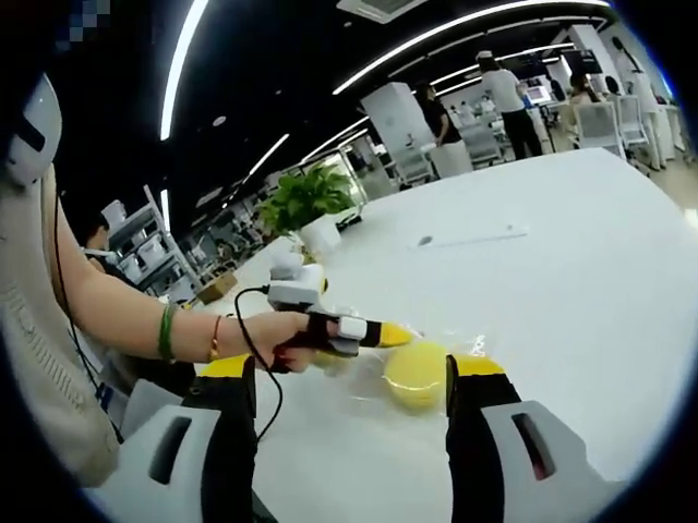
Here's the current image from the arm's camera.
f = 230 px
Checking: how far is the surface at [497, 93] from my camera right now?
5.2 feet
Can you tell how far the surface at [519, 332] is from the camera?
0.7 feet
depth of the surface at [273, 271]
0.9 feet
